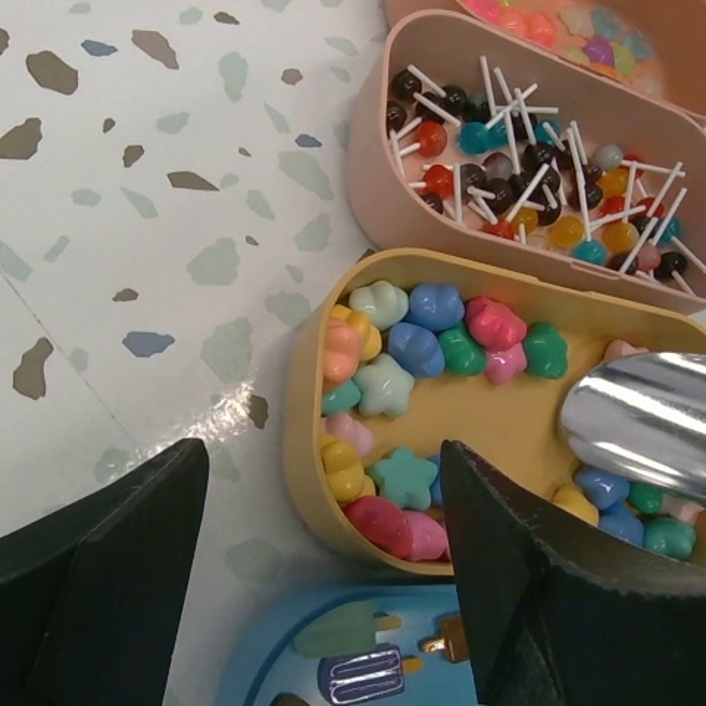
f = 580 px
my fingertips and the silver metal scoop at (705, 427): how far apart (metres)? A rough figure will do. 0.14
